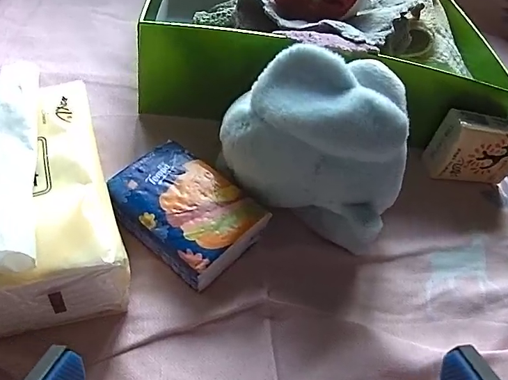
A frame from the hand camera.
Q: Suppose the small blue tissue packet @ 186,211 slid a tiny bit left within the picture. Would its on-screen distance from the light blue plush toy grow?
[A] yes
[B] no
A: [A]
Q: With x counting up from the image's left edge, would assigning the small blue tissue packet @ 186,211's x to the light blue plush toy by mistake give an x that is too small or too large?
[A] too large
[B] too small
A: [B]
